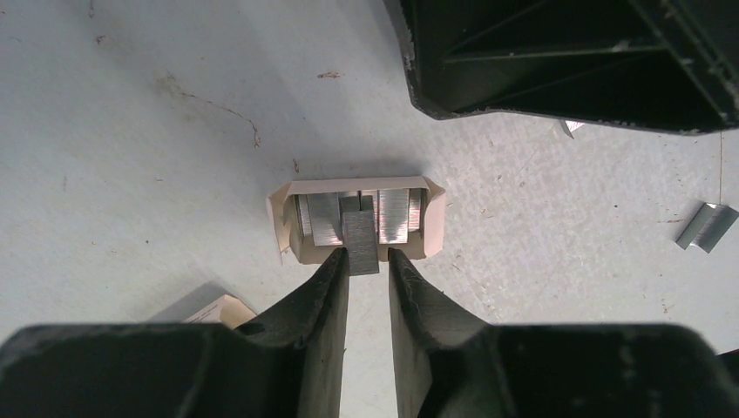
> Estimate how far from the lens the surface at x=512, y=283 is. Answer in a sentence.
The surface at x=512, y=283 sits 18.4 cm from the camera.
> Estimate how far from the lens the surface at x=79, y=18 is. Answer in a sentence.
The surface at x=79, y=18 sits 12.0 cm from the camera.
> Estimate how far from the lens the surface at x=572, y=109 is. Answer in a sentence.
The surface at x=572, y=109 sits 8.0 cm from the camera.
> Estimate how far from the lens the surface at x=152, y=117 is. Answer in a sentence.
The surface at x=152, y=117 sits 13.7 cm from the camera.
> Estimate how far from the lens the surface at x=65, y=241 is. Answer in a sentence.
The surface at x=65, y=241 sits 16.3 cm from the camera.
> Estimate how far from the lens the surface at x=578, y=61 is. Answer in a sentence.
The surface at x=578, y=61 sits 7.6 cm from the camera.
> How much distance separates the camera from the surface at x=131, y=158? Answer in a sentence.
The surface at x=131, y=158 appears at a camera distance of 14.4 cm.
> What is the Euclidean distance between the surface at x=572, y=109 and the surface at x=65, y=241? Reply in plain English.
Straight-line distance, the surface at x=572, y=109 to the surface at x=65, y=241: 19.9 cm.
